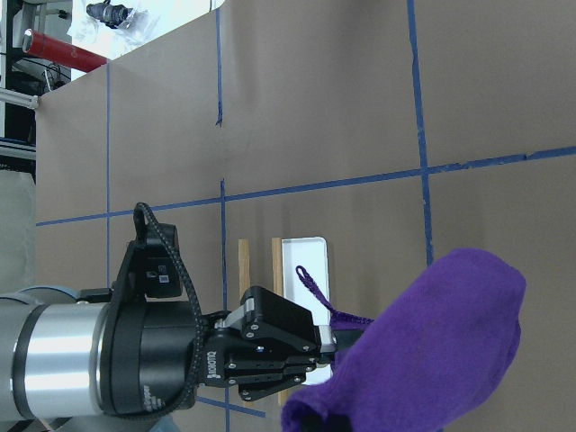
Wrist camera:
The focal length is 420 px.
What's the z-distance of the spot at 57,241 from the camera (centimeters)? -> Roughly 122.0 centimeters
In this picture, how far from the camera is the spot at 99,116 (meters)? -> Roughly 1.114 meters
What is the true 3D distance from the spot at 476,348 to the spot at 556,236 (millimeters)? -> Roughly 294 millimeters
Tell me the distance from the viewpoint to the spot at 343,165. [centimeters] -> Roughly 68.2 centimeters
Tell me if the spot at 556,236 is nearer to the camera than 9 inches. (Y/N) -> N
